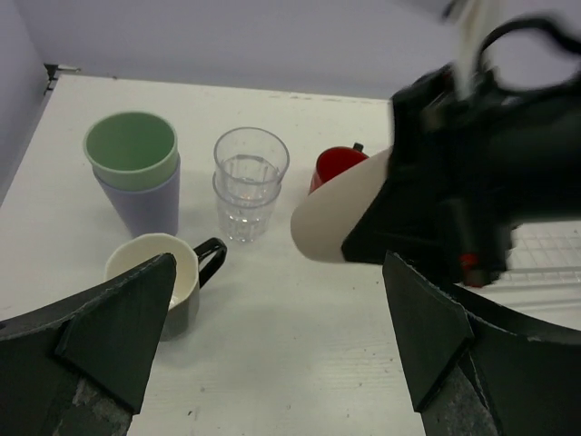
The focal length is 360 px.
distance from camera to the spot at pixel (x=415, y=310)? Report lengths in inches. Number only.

4.4

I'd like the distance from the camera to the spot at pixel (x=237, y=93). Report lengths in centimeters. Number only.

66.2

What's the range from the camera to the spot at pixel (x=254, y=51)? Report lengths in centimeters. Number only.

65.3

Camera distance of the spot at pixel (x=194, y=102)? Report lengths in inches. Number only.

24.7

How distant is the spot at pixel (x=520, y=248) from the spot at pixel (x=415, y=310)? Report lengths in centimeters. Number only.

55.1

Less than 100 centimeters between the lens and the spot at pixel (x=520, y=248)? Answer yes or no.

yes

